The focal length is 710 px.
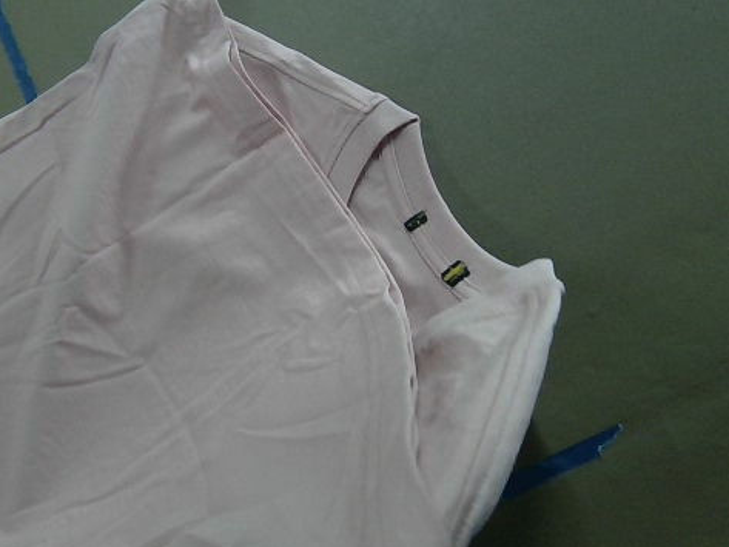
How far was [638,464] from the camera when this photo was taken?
354 millimetres

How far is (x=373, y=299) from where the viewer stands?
1.173 feet

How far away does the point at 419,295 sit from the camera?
0.38 m

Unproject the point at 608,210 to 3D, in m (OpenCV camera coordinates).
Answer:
(0.124, -0.032, 0.372)

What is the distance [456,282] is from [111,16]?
26.1 cm

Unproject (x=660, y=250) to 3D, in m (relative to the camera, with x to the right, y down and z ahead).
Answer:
(0.148, -0.012, 0.367)

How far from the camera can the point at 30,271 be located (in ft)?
1.33

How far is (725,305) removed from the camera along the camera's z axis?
14.15 inches

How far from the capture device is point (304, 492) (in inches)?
12.15

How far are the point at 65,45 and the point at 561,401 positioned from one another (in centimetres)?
35.1

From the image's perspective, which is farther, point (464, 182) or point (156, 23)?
point (156, 23)

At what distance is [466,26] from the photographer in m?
0.40

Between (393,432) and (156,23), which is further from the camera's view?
(156,23)

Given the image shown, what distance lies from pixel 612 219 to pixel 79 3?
335 millimetres

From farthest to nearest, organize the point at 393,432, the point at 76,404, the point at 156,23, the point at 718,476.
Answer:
the point at 156,23
the point at 76,404
the point at 718,476
the point at 393,432

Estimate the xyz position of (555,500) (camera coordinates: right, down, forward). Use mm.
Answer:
(93, 111, 357)

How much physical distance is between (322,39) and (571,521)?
28.7cm

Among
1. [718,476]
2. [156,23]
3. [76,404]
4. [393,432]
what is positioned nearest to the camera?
[393,432]

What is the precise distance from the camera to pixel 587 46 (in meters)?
0.39

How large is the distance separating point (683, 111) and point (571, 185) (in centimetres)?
6.8

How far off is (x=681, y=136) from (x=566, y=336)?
11.8cm

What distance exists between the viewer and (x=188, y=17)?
0.41 m

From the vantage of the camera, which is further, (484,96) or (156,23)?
(156,23)
